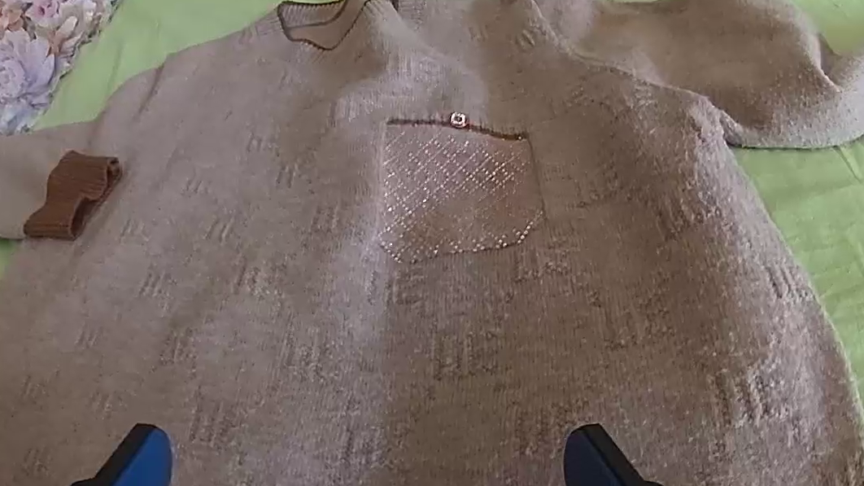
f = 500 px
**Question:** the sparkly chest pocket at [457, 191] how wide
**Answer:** about 7.5 centimeters

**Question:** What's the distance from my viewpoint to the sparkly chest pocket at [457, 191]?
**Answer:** about 23.5 centimeters

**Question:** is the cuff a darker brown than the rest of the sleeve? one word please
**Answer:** yes

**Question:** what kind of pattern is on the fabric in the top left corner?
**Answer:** a floral print

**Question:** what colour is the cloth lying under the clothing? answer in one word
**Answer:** green

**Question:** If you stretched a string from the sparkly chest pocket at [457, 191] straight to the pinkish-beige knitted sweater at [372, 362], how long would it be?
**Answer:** about 9.4 centimeters

